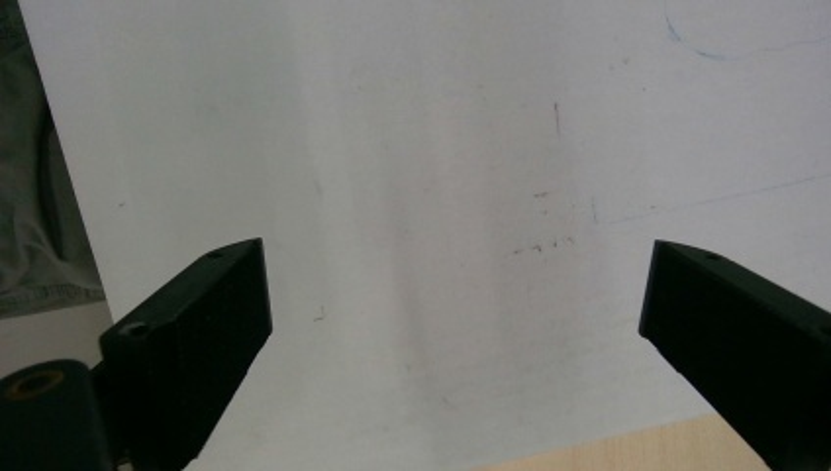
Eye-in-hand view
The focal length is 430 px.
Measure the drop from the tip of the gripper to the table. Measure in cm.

10.4

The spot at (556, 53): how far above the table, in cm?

0.0

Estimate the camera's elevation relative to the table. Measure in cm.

21.3

